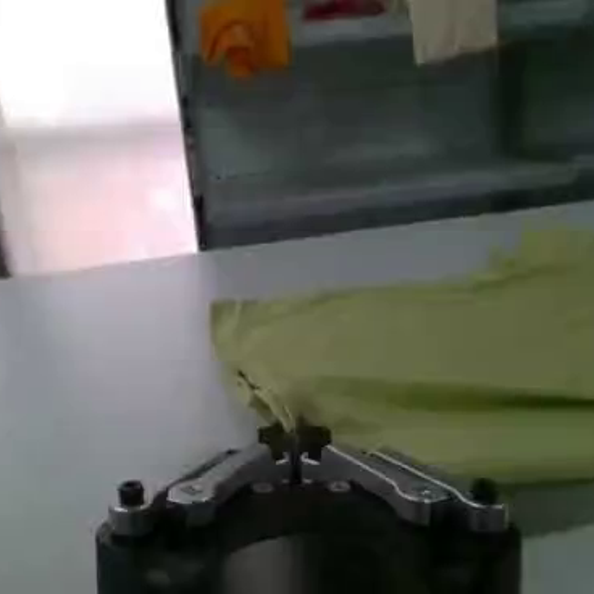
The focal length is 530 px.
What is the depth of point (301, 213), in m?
1.236
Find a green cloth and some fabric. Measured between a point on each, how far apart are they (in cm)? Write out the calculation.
Green cloth: pixel (573, 363), depth ≈ 33.3 cm
Fabric: pixel (244, 25), depth ≈ 107.0 cm
Offset in the image plane ≈ 64.1 cm
Depth offset = 107.0 − 33.3 = 73.7 cm
Straight-line distance = √(offset in the image plane² + depth offset²) = √(64.1² + 73.7²) = 97.7 cm
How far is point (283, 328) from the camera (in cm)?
43.3
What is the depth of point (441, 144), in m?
1.583
